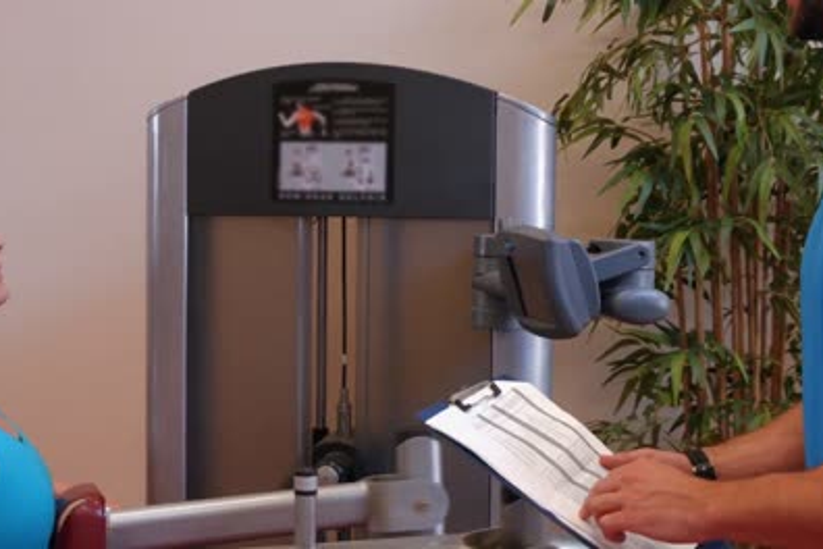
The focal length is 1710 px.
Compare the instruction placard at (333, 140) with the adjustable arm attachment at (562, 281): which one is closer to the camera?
The adjustable arm attachment.
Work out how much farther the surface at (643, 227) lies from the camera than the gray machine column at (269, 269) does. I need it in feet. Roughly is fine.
3 ft.
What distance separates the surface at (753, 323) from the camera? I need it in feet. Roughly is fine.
13 ft.
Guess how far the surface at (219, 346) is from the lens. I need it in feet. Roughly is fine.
10 ft.
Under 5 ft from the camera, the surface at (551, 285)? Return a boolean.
False
